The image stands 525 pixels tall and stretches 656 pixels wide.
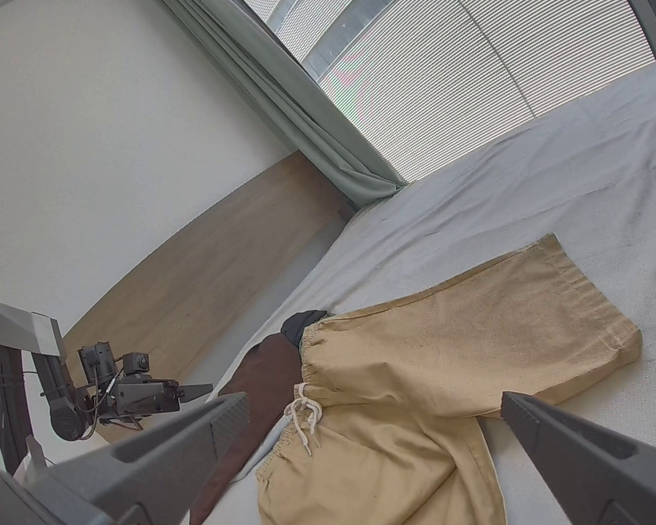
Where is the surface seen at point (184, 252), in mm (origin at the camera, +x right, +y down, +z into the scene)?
(-551, -38, 997)

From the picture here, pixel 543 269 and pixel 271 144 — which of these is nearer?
pixel 543 269

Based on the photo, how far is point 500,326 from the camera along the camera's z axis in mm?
272

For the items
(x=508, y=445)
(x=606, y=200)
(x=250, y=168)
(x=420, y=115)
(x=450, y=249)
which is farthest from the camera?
(x=250, y=168)

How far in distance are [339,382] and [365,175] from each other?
3.598ft

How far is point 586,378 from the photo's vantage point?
0.472ft

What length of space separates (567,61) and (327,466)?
1370mm

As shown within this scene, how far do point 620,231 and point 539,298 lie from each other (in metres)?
0.145

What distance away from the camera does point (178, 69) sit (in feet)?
3.834

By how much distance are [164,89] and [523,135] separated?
1562 millimetres

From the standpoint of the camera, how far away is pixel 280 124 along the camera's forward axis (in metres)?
1.266

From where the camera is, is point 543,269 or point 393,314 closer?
point 543,269

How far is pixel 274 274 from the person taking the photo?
3.823 feet

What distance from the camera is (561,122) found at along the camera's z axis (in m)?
0.550

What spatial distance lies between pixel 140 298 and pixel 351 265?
0.744 m

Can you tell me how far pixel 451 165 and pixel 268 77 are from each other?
0.964 m

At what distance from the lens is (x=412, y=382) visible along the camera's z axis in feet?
0.866

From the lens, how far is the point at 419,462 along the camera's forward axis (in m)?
0.215

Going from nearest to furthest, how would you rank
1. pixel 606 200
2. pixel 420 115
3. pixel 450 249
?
1. pixel 606 200
2. pixel 450 249
3. pixel 420 115

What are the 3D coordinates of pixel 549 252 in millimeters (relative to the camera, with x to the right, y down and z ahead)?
(293, -13, 289)

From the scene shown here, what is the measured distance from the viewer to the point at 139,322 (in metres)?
0.845

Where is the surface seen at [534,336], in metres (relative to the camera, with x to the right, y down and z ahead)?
(0.209, 0.078, 0.225)

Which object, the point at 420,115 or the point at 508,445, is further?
the point at 420,115
